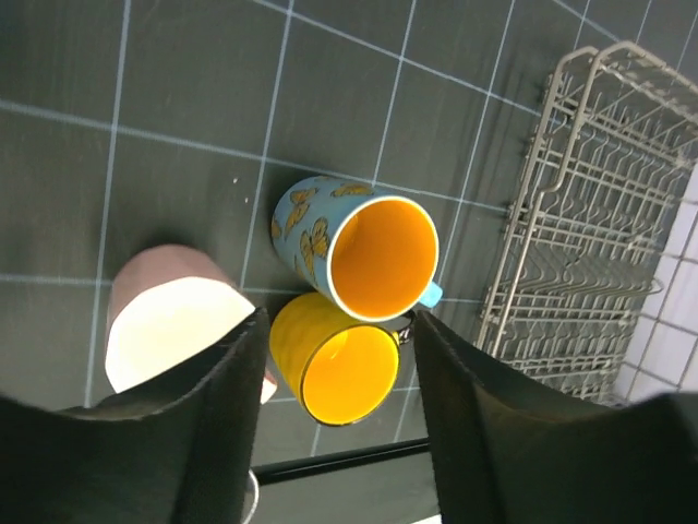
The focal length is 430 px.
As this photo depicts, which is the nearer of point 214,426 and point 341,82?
point 214,426

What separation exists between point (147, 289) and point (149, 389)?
147mm

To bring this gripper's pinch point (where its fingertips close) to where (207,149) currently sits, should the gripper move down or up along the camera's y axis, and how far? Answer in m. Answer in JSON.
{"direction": "up", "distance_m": 0.102}

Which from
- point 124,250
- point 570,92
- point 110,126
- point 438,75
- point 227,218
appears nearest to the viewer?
point 110,126

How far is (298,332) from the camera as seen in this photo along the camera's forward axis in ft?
1.086

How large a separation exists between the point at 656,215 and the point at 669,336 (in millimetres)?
192

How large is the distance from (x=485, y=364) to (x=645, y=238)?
2.182ft

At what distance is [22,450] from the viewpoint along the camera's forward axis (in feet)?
0.122

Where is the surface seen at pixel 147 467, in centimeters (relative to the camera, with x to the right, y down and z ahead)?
(-2.7, 2.7, 5.7)

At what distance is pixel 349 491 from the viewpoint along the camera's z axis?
18.96 inches

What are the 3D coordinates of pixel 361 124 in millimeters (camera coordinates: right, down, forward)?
(10, -118, 364)

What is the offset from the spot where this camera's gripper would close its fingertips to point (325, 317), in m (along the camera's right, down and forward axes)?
(-0.015, 0.022, 0.181)

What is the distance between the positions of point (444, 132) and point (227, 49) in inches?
8.18

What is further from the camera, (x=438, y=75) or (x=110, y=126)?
(x=438, y=75)

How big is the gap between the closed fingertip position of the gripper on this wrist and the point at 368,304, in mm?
153

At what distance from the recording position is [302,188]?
12.92 inches

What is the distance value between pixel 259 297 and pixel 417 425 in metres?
0.269

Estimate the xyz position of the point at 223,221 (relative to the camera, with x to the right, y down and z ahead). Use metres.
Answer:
(-0.098, -0.034, 0.331)

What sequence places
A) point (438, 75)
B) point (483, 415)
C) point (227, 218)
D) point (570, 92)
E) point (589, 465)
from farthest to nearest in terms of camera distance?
point (570, 92)
point (438, 75)
point (227, 218)
point (483, 415)
point (589, 465)

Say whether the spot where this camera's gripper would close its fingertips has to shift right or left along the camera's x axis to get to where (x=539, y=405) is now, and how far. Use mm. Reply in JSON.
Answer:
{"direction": "right", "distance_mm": 33}

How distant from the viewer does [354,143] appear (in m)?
0.366

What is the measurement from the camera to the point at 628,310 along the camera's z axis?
25.74 inches

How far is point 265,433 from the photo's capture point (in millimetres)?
408

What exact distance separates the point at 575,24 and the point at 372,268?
0.354m

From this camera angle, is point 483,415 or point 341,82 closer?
point 483,415

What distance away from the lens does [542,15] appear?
423 mm

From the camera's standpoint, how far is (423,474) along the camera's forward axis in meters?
0.538
